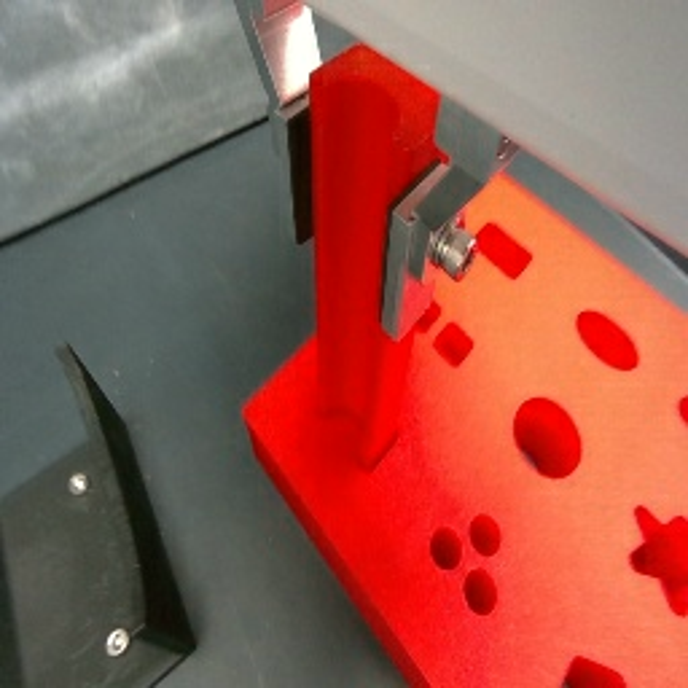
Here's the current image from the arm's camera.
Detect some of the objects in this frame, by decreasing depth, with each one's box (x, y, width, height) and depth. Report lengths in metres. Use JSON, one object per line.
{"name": "black plastic bracket", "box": [0, 347, 194, 341], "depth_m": 0.229}
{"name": "red shape sorting board", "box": [245, 175, 443, 513], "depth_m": 0.206}

